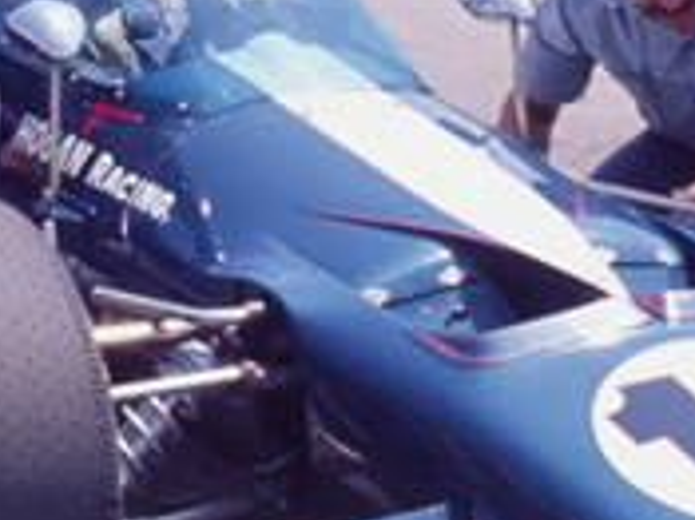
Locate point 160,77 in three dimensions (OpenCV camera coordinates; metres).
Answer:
(-0.35, -0.34, 5.05)

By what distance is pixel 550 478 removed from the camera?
3.92 meters

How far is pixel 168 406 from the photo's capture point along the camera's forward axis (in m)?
4.79

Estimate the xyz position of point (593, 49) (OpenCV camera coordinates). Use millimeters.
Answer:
(545, -468, 6034)

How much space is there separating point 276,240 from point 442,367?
0.56 metres

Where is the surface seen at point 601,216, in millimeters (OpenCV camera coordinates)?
(439, -76, 4711)

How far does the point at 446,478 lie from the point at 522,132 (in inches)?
84.8

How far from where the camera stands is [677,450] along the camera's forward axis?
3923mm

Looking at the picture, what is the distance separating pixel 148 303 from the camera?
4.49 meters

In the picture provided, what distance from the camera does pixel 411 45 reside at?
9111mm

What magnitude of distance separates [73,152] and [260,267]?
0.73 meters

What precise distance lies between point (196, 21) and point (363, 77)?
334 millimetres

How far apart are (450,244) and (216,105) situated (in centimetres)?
63

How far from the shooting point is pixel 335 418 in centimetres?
437

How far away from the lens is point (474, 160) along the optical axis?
190 inches

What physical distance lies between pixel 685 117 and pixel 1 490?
2.56m

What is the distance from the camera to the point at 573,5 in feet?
19.7

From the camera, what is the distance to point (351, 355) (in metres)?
4.33
